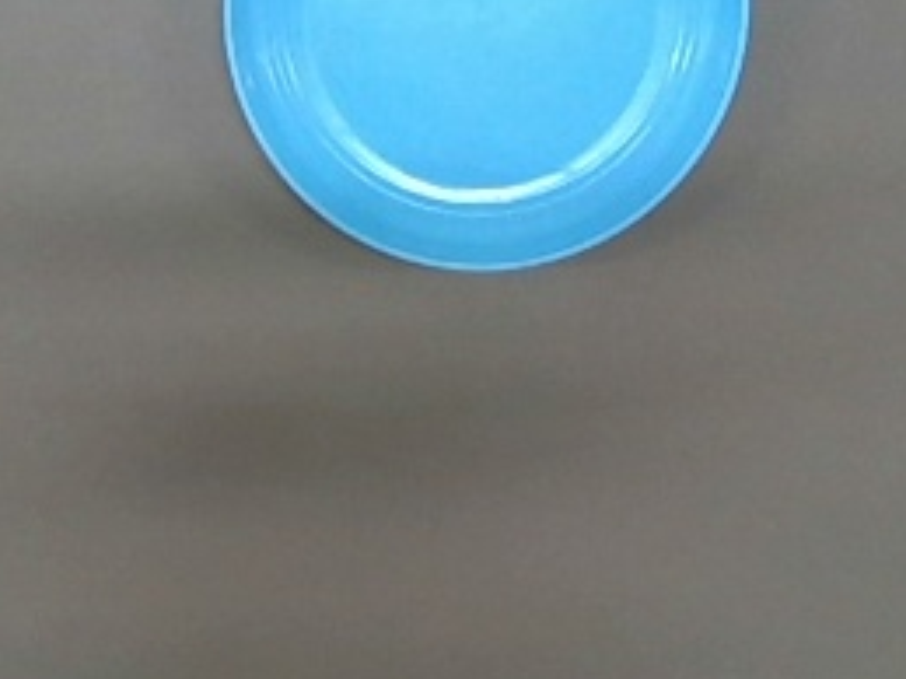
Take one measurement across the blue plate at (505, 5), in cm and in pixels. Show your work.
Physical size ≈ 19.6 cm
Endpoints: (225, 5), (746, 5)
Apparent size = 746 − 225 = 521 px
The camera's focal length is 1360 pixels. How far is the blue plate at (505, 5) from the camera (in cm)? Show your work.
Depth = focal length × physical size / apparent size = 1360 × 19.6 / 521 = 51.2 cm
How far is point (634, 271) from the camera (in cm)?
55.8
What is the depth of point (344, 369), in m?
0.57
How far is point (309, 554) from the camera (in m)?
0.59
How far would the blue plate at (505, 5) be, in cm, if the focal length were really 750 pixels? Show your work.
Depth = focal length × physical size / apparent size = 750 × 19.6 / 521 = 28.2 cm
